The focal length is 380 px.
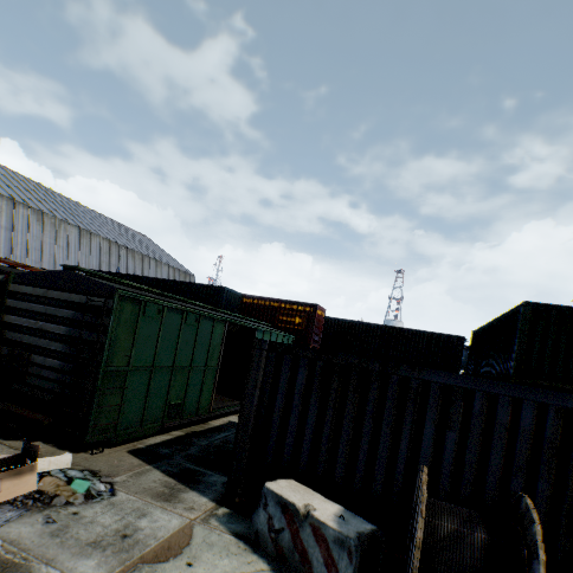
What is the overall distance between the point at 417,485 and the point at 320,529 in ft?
4.60

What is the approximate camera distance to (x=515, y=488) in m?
5.11

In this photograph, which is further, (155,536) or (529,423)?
(529,423)

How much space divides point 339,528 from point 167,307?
6.61 m

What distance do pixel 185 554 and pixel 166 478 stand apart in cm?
250

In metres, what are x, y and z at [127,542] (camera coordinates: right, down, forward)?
(-2.13, 3.44, 4.64)

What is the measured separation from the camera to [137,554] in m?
4.44

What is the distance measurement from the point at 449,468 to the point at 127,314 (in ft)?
22.1

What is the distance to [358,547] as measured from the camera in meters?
4.22

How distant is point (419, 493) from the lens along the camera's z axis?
13.7 feet

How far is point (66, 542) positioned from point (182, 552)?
4.84ft

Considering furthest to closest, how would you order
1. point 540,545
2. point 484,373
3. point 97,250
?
point 97,250, point 484,373, point 540,545

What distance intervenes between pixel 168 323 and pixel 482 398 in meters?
7.11

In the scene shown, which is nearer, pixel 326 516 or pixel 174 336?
pixel 326 516

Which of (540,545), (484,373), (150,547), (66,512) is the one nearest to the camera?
(540,545)

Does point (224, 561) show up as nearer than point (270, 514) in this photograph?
Yes

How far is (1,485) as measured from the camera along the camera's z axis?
4.90m

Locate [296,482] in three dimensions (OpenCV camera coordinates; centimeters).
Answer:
(16, 314, 575)

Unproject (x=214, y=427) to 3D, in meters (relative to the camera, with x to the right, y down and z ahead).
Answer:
(-2.27, 4.52, 11.45)

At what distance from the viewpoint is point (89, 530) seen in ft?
15.5

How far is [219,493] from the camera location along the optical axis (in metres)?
6.75

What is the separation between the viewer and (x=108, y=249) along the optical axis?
43891 millimetres

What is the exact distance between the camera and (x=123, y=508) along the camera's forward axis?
550 cm
